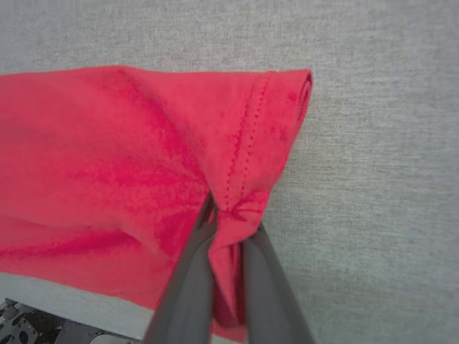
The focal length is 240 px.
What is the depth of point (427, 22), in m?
0.10
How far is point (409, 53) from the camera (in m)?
0.10
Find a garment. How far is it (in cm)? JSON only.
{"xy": [81, 143], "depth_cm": 12.6}
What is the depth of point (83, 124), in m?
0.12
